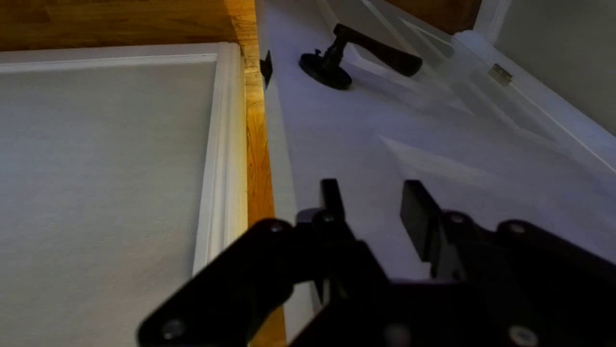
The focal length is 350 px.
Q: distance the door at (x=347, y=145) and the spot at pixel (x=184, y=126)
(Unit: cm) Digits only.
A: 71.6
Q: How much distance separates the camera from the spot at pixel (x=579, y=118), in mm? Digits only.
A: 985
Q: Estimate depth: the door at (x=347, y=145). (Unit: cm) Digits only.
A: 29.7
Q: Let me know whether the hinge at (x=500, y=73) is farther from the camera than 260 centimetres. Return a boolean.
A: false
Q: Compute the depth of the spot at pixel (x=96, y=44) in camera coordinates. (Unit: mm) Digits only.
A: 1303
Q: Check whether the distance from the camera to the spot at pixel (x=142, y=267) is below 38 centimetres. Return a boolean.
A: false
